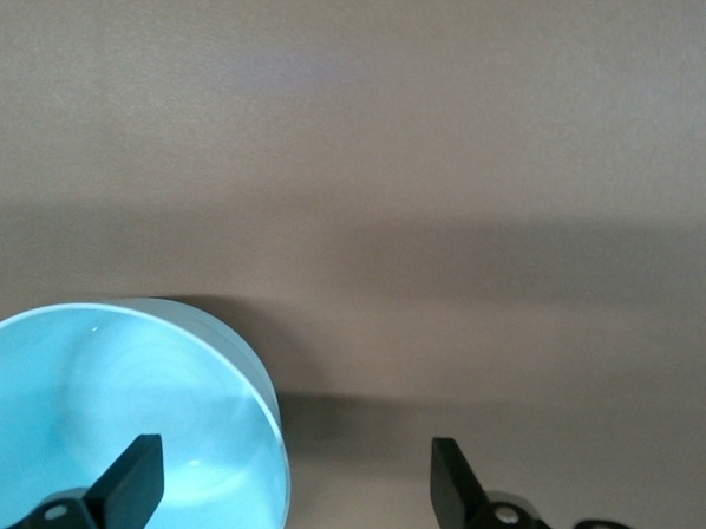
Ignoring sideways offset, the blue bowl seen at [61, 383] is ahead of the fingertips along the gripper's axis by 2.5 cm.
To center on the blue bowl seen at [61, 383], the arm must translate left.
